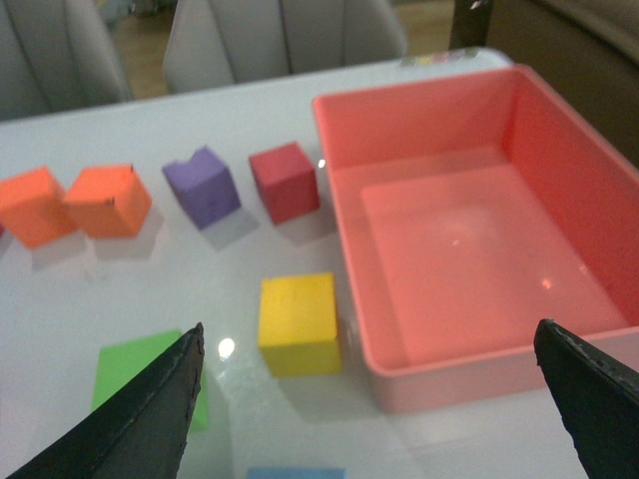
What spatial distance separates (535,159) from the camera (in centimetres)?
43.9

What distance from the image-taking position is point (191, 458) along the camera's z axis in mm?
310

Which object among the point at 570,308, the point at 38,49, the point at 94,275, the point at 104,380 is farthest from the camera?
the point at 38,49

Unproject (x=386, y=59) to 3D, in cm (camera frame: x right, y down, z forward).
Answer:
(13.3, -37.0, 79.0)

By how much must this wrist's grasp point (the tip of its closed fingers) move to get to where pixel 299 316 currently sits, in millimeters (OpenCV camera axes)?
(-24, 34, 208)

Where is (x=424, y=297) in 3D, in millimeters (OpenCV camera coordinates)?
(100, 51, 380)

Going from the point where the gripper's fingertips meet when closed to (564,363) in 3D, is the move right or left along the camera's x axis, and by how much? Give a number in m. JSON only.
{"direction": "right", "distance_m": 0.046}

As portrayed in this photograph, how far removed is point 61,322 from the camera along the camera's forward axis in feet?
1.331

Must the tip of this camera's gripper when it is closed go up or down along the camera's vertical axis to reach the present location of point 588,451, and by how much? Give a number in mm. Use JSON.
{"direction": "down", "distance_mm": 21}

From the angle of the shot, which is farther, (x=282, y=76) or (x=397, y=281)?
(x=282, y=76)

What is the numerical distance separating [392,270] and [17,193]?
426 mm

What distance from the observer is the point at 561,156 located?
0.395m

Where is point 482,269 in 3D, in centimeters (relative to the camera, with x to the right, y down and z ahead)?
(16.1, 2.5, 39.4)

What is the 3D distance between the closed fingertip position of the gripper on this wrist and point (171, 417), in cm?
4.5

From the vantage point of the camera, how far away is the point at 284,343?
29.6 cm

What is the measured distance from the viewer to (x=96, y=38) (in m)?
0.738

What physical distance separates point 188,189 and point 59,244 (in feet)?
0.632

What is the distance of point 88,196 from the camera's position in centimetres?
43.4

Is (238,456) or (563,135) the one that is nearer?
(238,456)

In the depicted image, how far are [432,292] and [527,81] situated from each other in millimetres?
260

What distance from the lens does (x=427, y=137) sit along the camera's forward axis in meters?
0.490

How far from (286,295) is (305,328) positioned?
0.114 feet

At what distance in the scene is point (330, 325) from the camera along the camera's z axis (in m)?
0.300

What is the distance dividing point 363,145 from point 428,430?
1.064 feet

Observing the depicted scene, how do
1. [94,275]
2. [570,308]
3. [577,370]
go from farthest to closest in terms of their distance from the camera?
[94,275], [570,308], [577,370]

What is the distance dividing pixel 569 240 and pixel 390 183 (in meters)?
0.201

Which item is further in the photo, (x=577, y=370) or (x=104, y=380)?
(x=104, y=380)
